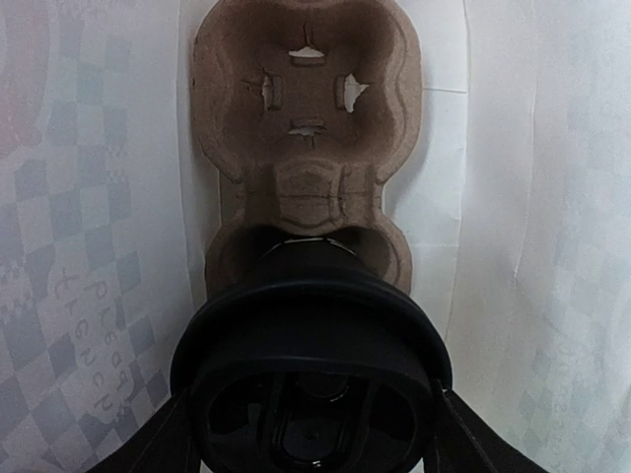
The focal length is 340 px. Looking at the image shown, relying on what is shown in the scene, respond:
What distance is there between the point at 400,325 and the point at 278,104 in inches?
5.34

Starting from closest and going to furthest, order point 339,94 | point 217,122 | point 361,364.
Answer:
point 361,364
point 217,122
point 339,94

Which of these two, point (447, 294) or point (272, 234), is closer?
point (272, 234)

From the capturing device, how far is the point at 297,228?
0.15m

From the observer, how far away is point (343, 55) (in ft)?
0.55

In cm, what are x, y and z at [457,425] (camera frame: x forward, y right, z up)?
(6.6, 3.5, -4.5)

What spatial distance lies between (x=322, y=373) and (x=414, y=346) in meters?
0.03

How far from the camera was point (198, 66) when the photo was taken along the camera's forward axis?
13.9 centimetres

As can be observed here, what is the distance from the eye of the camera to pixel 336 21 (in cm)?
15.5

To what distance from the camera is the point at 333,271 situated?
0.09m

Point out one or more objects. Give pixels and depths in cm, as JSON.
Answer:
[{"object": "takeout coffee cup", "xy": [311, 345], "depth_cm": 7.3}, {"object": "brown cardboard carrier", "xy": [306, 118], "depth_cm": 17.7}]

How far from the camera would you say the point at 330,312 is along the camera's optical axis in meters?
0.08

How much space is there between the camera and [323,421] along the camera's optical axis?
0.270 feet

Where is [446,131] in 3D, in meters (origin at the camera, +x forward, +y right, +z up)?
(0.186, 0.083, 0.062)

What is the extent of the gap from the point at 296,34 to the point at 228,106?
62 mm

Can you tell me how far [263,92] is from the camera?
17.2 cm

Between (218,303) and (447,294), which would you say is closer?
(218,303)

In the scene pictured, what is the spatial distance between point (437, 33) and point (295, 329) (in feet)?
0.63
